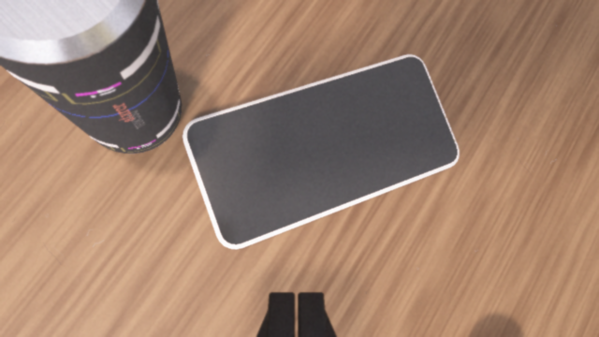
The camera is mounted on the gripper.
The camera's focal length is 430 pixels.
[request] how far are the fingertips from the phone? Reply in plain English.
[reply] From the end effector fingertips to the phone it is 12 cm.
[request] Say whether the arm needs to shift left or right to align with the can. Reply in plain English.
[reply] With respect to the fingers, the can is located on the left.
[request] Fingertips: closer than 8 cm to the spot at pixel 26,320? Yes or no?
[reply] no
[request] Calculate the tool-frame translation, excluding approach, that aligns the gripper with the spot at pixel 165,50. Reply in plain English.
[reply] The planar move that aligns the end effector with the spot at pixel 165,50 is 5 cm left and 8 cm up.
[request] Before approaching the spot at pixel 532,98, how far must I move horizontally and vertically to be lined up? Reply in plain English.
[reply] For the TCP to aim directly at the spot at pixel 532,98, the required in-plane correction is 16 cm right and 3 cm up.
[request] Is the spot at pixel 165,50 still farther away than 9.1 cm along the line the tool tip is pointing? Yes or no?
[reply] no
